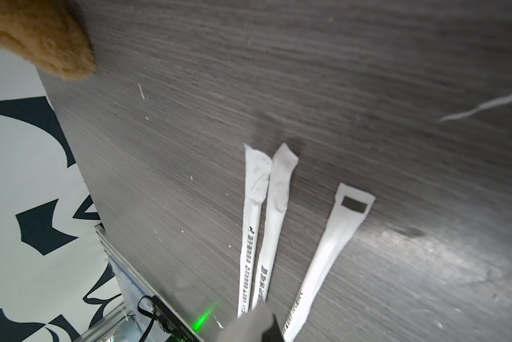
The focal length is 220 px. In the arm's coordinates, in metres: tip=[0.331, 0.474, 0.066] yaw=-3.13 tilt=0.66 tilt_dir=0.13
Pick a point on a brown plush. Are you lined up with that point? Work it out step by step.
Brown plush: pixel (32, 28)
Where the gripper would land if lowered straight down: (309, 265)
Offset right in the picture ≈ -0.201 m
Offset up in the picture ≈ 0.107 m
Picture right, in the arm's axes = (cos(yaw), sin(yaw)) = (cos(-3.13), sin(-3.13)) = (-1.000, -0.012)
Picture up, in the arm's axes = (-sin(yaw), cos(yaw)) = (0.012, -1.000)
Move = offset right × picture right + offset up × picture up = -0.201 × (-1.000, -0.012) + 0.107 × (0.012, -1.000) = (0.202, -0.105) m
New position = tip + move = (0.331, 0.474) + (0.202, -0.105) = (0.533, 0.369) m
Distance to move = √(0.202² + (-0.105)²) = 0.228 m
Lined up (within 0.02 m)? 0.228 ≥ 0.02, so no
